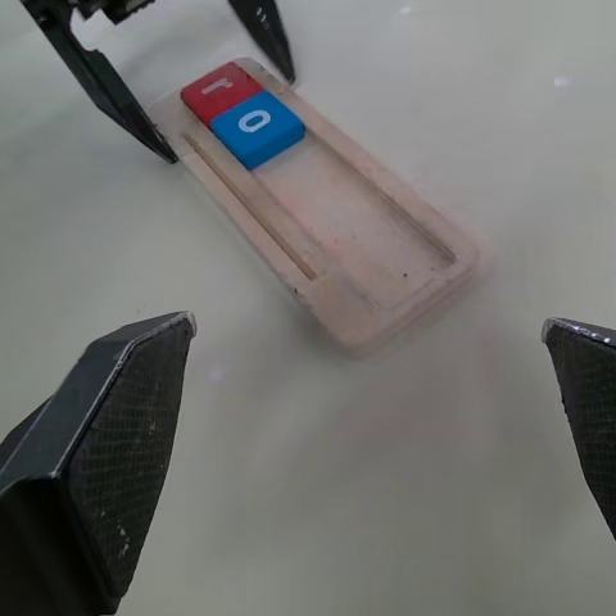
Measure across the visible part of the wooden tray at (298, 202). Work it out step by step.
True size ≈ 6.1 cm
Edge pixels: (254, 244), (359, 146)
Apparent size = sqrt((359 - 254)^2 + (244 - 146)^2) = 144 px
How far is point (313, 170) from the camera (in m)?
0.210
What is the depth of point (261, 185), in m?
0.212
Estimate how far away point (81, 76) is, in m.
0.215
